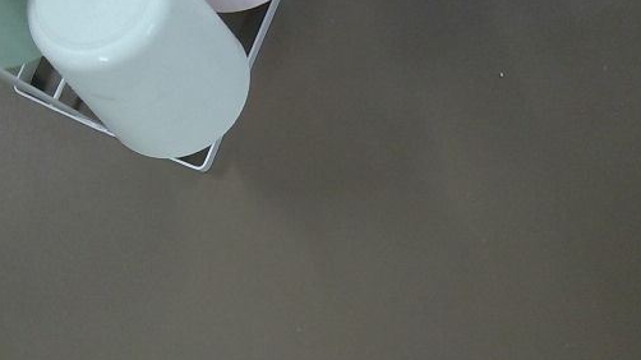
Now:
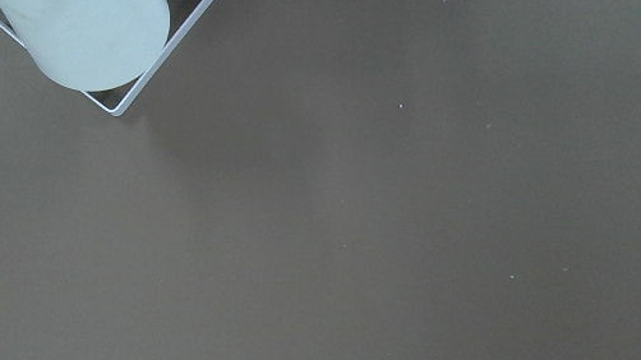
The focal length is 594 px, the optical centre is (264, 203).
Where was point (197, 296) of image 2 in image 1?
[339, 335]
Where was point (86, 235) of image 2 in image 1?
[207, 301]
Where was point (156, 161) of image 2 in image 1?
[257, 206]
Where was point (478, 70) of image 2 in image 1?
[574, 12]
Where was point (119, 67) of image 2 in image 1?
[210, 123]
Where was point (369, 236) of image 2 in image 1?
[507, 223]
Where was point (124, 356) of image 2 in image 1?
out of view
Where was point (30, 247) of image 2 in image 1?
[154, 328]
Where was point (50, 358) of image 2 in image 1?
out of view
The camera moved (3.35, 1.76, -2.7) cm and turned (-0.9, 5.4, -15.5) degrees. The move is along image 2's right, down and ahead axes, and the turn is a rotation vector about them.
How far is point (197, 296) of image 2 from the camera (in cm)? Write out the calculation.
Match in image 1: (339, 335)
Lens distortion: small
With the camera's turn undone = (339, 335) rotated by (0.9, -5.4, 15.5) degrees = (247, 332)
Parallax in x = 247 - 197 = 50 px
Pixels from centre = 247 - 264 = -17 px
Depth = (focal length × move right - pixels from centre × move ahead) / parallax = (594 × 3.35 - (-17) × (-2.7)) / 50 = (1989.9 - 45.9) / 50 = 1944 / 50 = 38.9 cm
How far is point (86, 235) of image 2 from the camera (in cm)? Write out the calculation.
Match in image 1: (207, 301)
Lens distortion: small
With the camera's turn undone = (207, 301) rotated by (0.9, -5.4, 15.5) degrees = (127, 266)
Parallax in x = 127 - 86 = 41 px
Pixels from centre = 127 - 264 = -137 px
Depth = (focal length × move right - pixels from centre × move ahead) / parallax = (594 × 3.35 - (-137) × (-2.7)) / 41 = (1989.9 - 369.9) / 41 = 1620 / 41 = 39.5 cm
